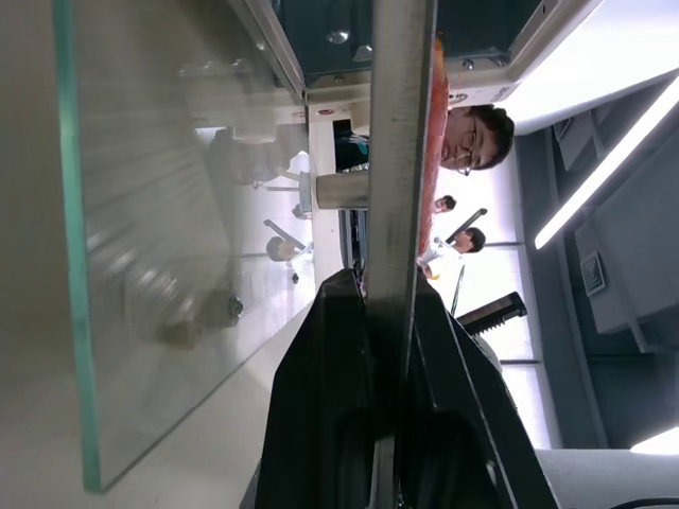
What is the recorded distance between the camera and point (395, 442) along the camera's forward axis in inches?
2.65

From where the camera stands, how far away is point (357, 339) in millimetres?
64

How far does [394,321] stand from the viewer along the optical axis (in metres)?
0.06

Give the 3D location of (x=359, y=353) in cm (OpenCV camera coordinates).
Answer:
(0.3, 1.4, 6.2)

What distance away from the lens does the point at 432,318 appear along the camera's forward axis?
2.75 inches

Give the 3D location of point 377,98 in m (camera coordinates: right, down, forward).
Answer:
(0.006, -0.022, 0.058)

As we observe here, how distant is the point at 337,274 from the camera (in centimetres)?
9.2

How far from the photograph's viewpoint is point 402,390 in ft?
0.21

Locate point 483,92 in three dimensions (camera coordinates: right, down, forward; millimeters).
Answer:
(96, -108, 274)

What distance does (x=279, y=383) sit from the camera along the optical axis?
0.06 metres

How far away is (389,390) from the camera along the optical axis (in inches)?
2.62

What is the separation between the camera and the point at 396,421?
0.07 m
